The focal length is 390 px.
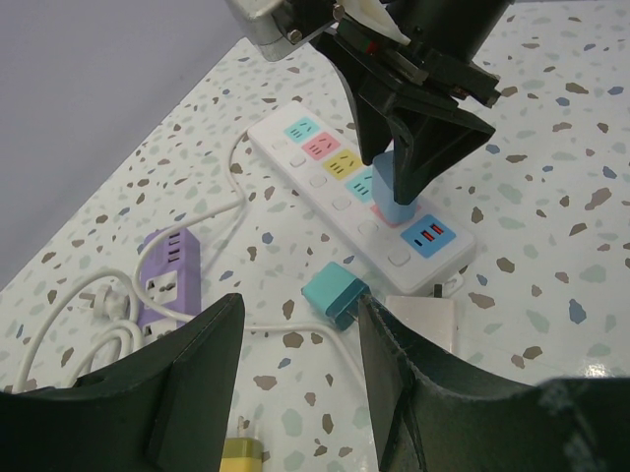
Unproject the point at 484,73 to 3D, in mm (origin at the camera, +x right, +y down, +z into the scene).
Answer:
(90, -91, 209)

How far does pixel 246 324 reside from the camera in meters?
0.351

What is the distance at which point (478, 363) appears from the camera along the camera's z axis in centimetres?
28.3

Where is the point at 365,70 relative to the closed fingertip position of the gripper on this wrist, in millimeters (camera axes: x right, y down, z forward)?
(36, -129, 89)

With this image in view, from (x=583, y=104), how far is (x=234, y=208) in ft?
1.294

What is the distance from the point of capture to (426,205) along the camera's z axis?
0.340m

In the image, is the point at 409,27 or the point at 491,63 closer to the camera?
the point at 409,27

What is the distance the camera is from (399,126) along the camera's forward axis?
7.84 inches

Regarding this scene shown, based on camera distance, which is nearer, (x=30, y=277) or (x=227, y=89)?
(x=30, y=277)

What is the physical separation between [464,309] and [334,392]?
0.404ft

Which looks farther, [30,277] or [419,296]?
[30,277]

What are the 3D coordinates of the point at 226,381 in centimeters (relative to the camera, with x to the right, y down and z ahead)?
(-2.9, 4.4, 11.9)

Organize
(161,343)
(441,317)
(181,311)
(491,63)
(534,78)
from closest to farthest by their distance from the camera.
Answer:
(161,343), (441,317), (181,311), (534,78), (491,63)

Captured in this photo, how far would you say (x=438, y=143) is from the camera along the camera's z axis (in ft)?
0.795

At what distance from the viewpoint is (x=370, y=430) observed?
10.83 inches

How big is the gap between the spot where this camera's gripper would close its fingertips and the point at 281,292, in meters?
0.217

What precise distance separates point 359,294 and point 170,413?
9.74 inches

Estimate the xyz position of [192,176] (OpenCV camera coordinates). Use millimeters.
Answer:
(-168, -81, 498)

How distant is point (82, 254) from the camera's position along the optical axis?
464 millimetres

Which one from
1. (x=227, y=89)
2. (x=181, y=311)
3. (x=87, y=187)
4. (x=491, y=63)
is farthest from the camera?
(x=227, y=89)

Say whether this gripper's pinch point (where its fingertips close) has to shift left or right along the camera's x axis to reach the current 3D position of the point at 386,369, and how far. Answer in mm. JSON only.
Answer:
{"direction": "right", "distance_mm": 24}

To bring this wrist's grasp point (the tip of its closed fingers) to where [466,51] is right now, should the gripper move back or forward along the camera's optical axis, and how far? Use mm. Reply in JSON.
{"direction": "forward", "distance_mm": 51}

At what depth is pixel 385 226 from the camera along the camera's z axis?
33.8 cm

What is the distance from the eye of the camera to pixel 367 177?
1.241 ft

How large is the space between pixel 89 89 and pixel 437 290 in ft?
1.742

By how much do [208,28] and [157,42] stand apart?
0.380ft

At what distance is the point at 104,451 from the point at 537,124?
459mm
